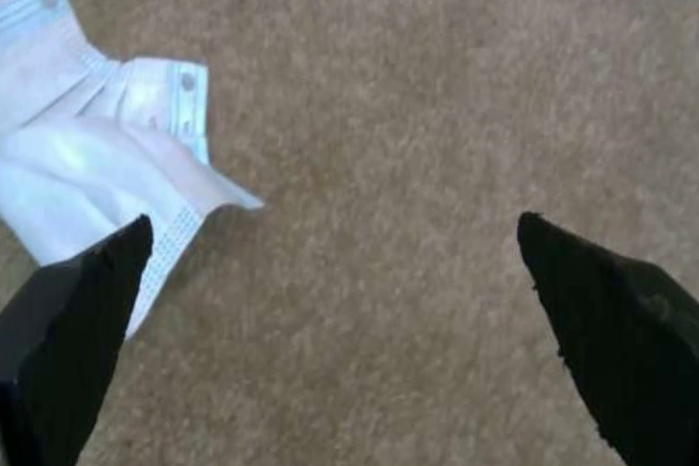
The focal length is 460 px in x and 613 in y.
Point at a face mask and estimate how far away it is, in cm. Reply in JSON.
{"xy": [73, 142], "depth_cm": 16.9}
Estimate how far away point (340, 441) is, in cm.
16.8
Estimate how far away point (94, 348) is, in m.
0.09
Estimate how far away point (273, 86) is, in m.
0.24
